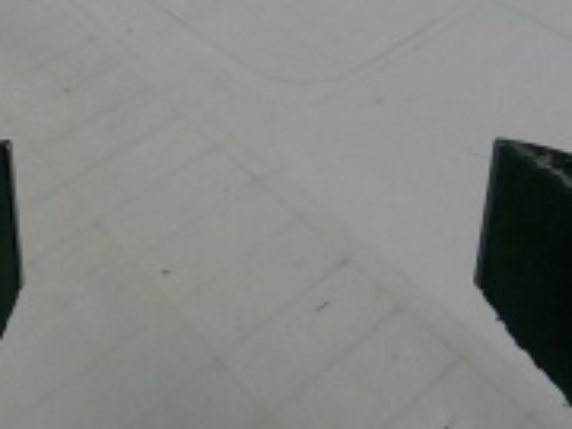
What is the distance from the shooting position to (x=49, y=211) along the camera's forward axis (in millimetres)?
210

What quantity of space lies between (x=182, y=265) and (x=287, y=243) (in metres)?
0.031

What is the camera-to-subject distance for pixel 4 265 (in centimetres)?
9.7

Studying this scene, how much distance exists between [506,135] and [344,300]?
8.5 centimetres

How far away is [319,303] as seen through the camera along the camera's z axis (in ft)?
0.637

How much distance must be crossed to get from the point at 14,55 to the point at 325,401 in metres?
0.177

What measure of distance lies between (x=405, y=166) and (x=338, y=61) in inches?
2.14

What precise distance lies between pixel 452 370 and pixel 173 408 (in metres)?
0.070

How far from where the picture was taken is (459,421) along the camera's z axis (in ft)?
0.579

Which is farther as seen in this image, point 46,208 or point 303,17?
point 303,17

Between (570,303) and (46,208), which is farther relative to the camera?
(46,208)

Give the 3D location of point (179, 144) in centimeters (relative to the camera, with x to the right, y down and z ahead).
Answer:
(-3.6, -2.3, 22.9)

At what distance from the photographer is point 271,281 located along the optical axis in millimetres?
198

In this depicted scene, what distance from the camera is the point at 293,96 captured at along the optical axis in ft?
0.804

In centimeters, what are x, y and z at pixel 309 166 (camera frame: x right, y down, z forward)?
(0.7, -1.6, 22.5)

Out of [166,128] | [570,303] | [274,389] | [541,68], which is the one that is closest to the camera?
[570,303]

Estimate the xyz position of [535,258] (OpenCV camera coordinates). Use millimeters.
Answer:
(32, 6, 97)

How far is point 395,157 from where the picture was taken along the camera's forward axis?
229 millimetres

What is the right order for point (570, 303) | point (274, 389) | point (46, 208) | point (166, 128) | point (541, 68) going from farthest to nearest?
point (541, 68)
point (166, 128)
point (46, 208)
point (274, 389)
point (570, 303)

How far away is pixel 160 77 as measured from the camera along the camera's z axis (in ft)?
0.820

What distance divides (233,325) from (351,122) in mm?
86

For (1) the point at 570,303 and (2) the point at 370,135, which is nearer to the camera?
(1) the point at 570,303

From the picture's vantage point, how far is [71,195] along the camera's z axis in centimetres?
21.4
